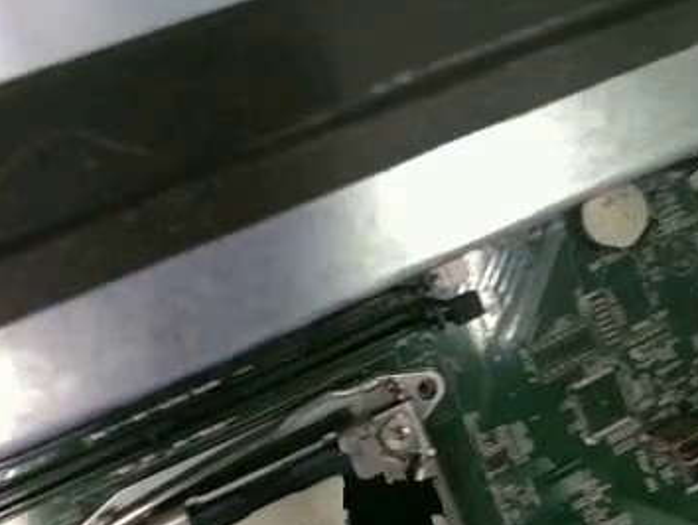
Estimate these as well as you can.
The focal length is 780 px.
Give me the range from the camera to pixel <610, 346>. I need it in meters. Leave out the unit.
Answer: 0.221
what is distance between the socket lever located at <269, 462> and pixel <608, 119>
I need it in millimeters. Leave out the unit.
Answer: 159
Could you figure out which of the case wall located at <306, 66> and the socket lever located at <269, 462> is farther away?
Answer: socket lever
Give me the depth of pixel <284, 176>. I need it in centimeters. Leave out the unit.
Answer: 4.5
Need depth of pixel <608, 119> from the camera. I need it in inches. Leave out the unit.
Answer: 2.0
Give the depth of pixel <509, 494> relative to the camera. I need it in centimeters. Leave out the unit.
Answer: 21.5
